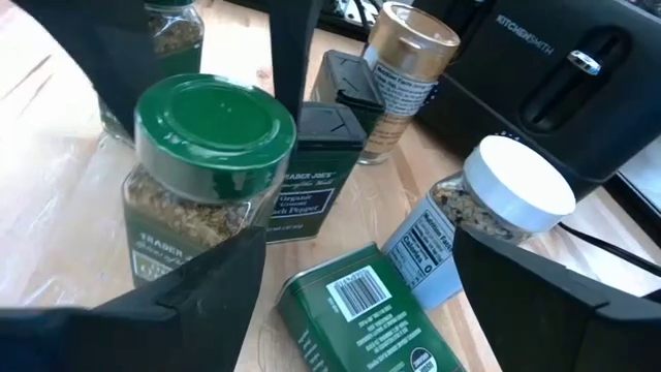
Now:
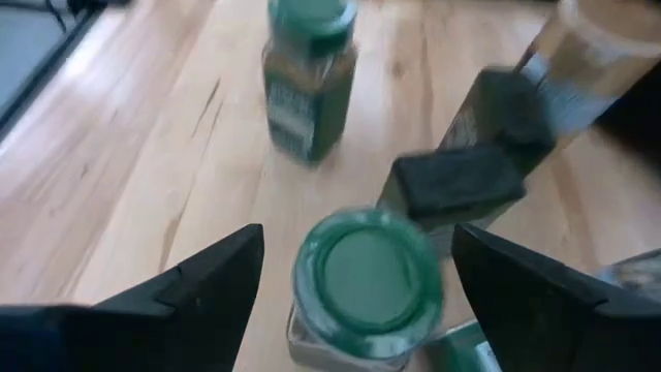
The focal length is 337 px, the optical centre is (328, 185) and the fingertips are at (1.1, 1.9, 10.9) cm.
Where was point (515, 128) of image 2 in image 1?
[354, 92]
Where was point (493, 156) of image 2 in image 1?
[336, 106]
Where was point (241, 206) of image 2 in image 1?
[66, 175]
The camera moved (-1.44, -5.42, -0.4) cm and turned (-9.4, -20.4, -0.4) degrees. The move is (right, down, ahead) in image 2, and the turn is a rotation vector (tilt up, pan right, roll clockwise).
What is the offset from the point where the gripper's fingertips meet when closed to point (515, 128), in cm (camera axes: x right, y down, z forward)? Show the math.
In image 1: (354, 92)
Lens distortion: small
With the camera's turn undone = (354, 92) rotated by (9.4, 20.4, 0.4) degrees = (491, 16)
Shift in y = 16 - 128 = -112 px
Pixels from centre = 16 - 185 = -169 px
Depth = (focal length × move down - pixels from centre × move ahead) / shift = (337 × (-5.42) - (-169) × (-0.4)) / (-112) = (-1826.54 - 67.6) / (-112) = -1894.14 / (-112) = 16.9 cm
Right of the camera = (x - centre x) × depth / focal length = (515 - 328) × 16.9 / 337 = 9.4 cm
Down from the camera = (y - centre y) × depth / focal length = (128 - 185) × 16.9 / 337 = -2.9 cm
From the fingertips = (right, down, depth) - fingertips = (9.4, -2.9, 16.9) - (1.1, 1.9, 10.9) = (8.3, -4.8, 6.0) cm
Would the fingertips close on that exact spot? no
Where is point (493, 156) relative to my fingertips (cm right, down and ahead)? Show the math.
In image 1: (336, 106)
Lens distortion: small
With the camera's turn undone = (336, 106) rotated by (9.4, 20.4, 0.4) degrees = (468, 36)
Shift in y = 36 - 156 = -120 px
Pixels from centre = 36 - 185 = -149 px
Depth = (focal length × move down - pixels from centre × move ahead) / shift = (337 × (-5.42) - (-149) × (-0.4)) / (-120) = (-1826.54 - 59.6) / (-120) = -1886.14 / (-120) = 15.7 cm
Right of the camera = (x - centre x) × depth / focal length = (493 - 328) × 15.7 / 337 = 7.7 cm
Down from the camera = (y - centre y) × depth / focal length = (156 - 185) × 15.7 / 337 = -1.4 cm
From the fingertips = (right, down, depth) - fingertips = (7.7, -1.4, 15.7) - (1.1, 1.9, 10.9) = (6.6, -3.3, 4.8) cm
Would the fingertips close on that exact spot? no
